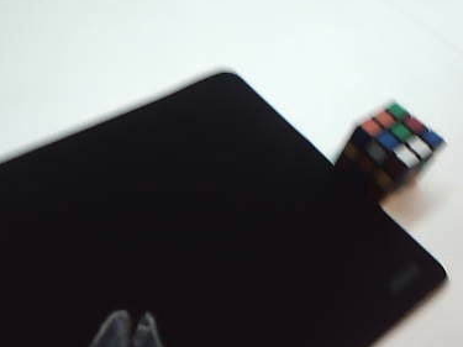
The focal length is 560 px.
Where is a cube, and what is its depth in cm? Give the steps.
Pixel: (389, 148)
Opposite edges: (356, 186), (416, 117)
Size in the image = sqrt((416 - 356)**2 + (186 - 117)**2) = 91 px
Actual size ~ 7.9 cm
Distance = focal length * actual size / size in the image = 560 * 7.9 / 91 = 48.6 cm
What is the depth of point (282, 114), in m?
0.553
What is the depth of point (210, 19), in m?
0.642
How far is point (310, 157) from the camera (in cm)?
51.6
